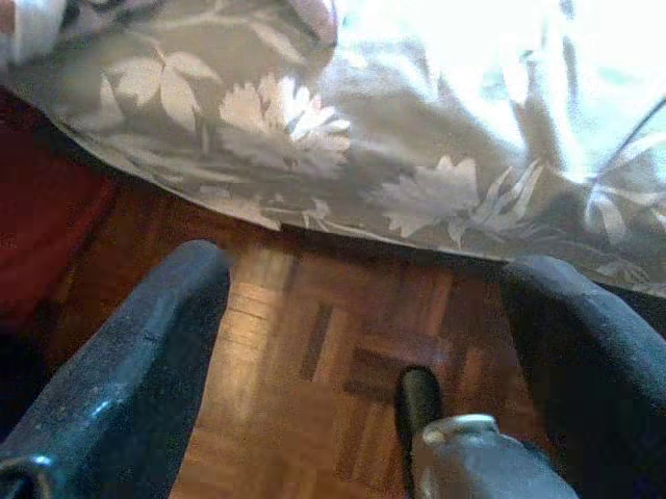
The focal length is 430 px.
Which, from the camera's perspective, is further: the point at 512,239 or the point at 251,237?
the point at 251,237

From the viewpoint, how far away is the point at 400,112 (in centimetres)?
28.5

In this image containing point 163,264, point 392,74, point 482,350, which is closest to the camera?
point 163,264

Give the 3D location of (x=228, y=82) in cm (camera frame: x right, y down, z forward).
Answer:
(-7.5, -12.1, 30.3)

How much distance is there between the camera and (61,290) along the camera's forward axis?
2.381 feet

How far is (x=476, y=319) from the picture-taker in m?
0.654

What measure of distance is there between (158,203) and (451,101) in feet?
1.911

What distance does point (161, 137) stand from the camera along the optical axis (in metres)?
0.360

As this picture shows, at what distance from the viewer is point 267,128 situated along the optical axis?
312 millimetres

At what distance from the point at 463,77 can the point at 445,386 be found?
0.505 m

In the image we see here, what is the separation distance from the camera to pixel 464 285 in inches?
26.01

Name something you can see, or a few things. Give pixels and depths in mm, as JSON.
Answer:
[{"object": "parquet floor", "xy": [322, 343], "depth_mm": 668}]

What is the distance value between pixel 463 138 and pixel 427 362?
1.487ft

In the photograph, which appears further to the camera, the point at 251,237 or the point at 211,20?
the point at 251,237

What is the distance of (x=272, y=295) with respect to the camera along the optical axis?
684 millimetres

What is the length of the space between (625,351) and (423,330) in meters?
0.615

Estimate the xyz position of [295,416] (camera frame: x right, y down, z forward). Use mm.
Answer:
(-58, 263, 658)

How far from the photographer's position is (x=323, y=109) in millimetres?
297
